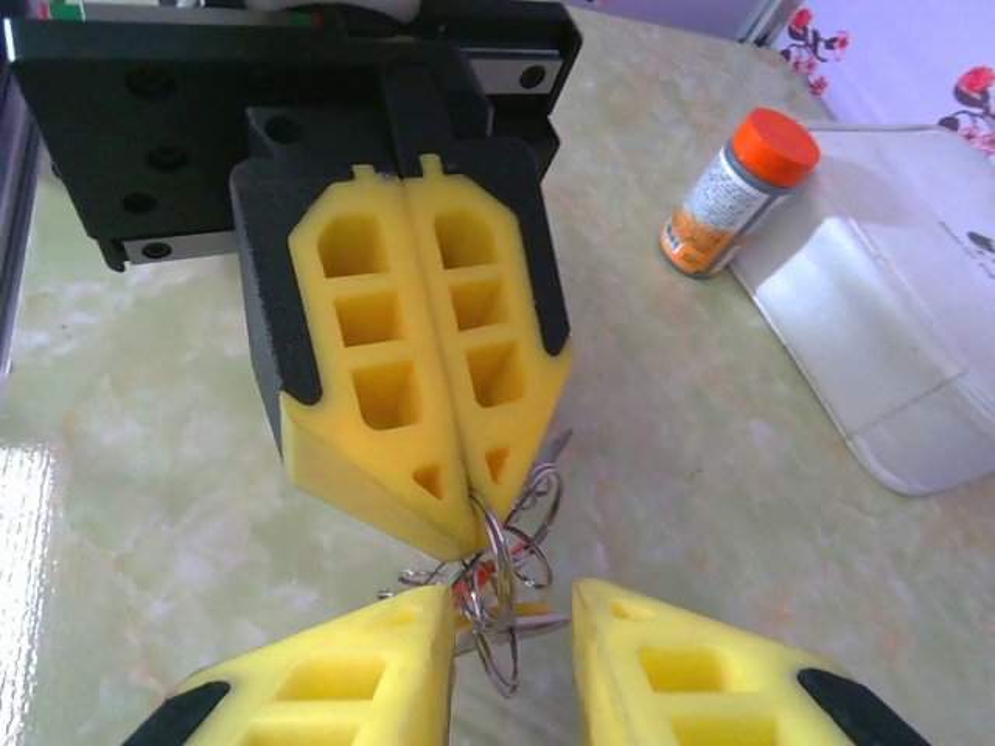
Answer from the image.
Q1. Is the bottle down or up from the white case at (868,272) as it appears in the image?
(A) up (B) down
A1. (A) up

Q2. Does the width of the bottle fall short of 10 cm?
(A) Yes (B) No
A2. (A) Yes

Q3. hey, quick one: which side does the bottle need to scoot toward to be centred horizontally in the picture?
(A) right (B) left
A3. (B) left

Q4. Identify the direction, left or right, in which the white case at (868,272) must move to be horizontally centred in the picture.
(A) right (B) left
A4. (B) left

